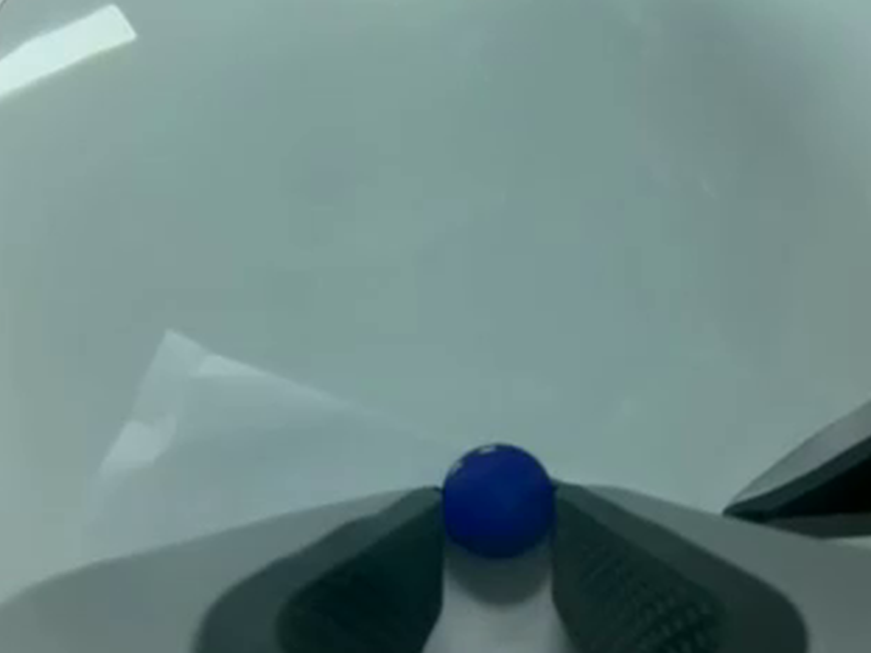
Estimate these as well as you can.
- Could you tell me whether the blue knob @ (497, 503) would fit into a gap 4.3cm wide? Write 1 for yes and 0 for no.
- 1
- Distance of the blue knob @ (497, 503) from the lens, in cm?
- Its depth is about 9.9cm.
